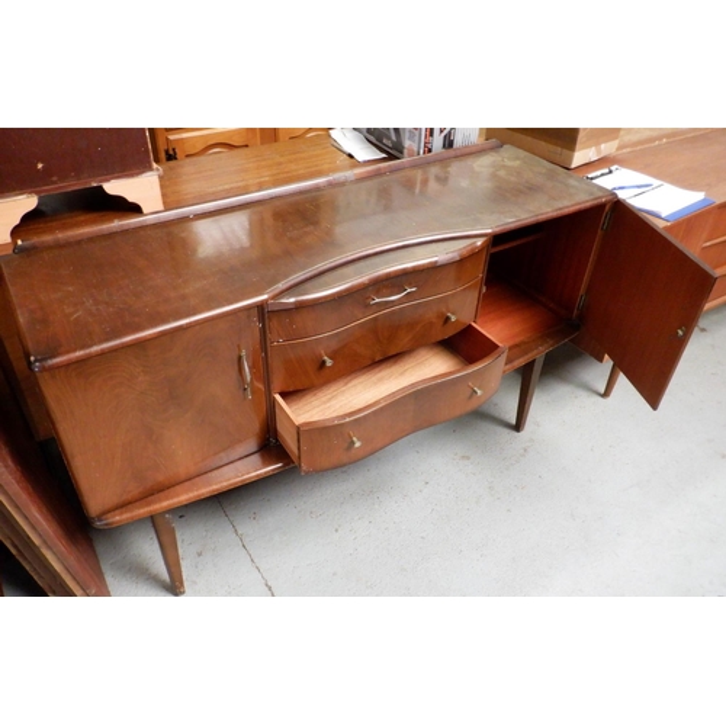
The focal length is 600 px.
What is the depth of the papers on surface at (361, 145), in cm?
147.3
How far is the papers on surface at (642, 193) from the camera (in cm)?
157.4
